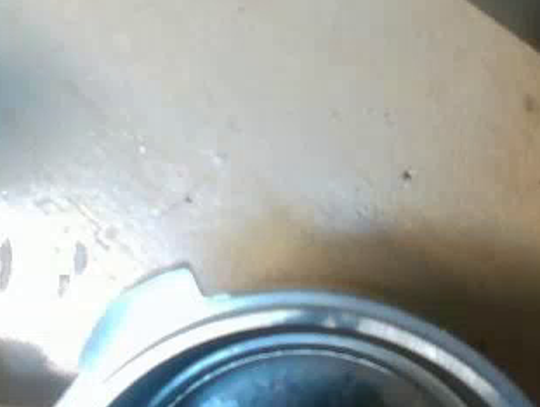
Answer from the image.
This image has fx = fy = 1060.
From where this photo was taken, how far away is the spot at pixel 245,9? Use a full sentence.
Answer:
In this image, the depth of the spot at pixel 245,9 is roughly 142 millimeters.
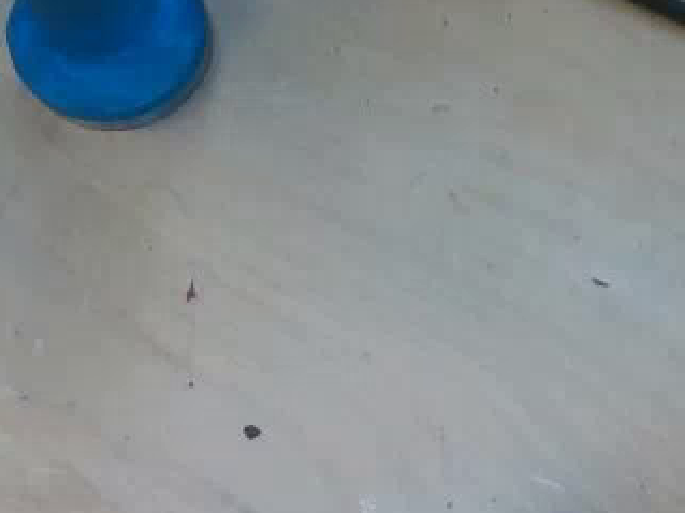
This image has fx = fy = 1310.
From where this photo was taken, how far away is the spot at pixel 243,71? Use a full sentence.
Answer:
In this image, the depth of the spot at pixel 243,71 is roughly 353 millimeters.
